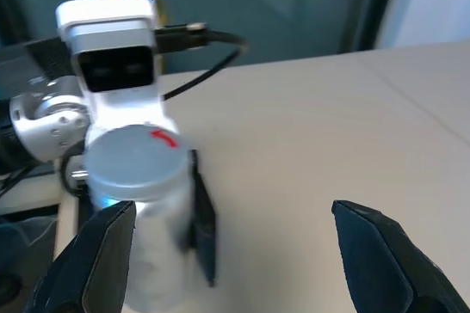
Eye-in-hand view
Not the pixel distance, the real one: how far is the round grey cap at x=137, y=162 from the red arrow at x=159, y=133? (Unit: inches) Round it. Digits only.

1

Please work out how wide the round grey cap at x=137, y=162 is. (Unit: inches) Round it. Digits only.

2

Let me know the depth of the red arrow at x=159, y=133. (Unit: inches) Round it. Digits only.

7

